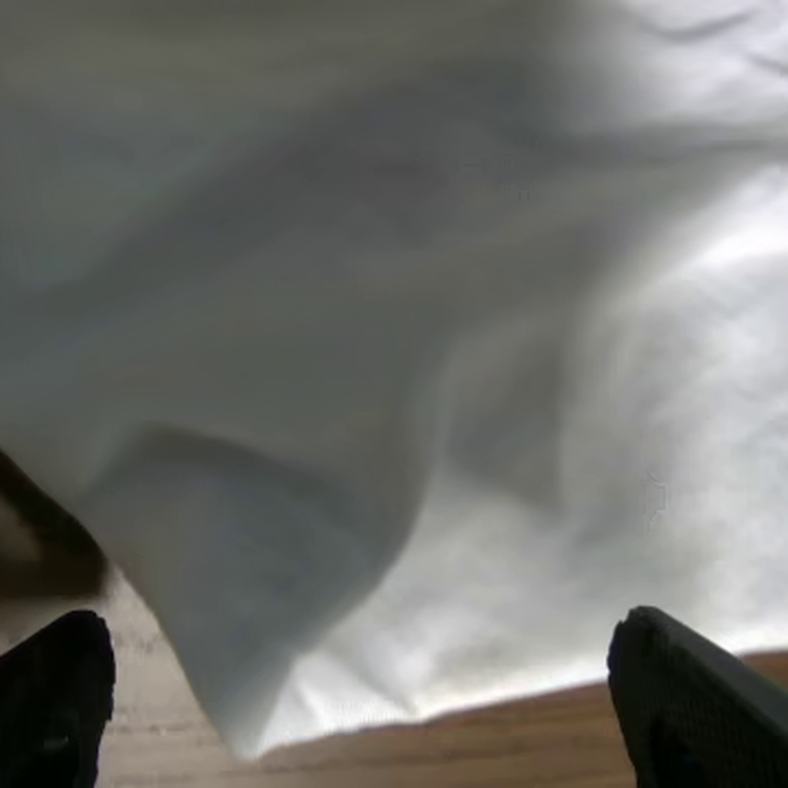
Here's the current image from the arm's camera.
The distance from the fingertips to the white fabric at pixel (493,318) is 5.0 cm.
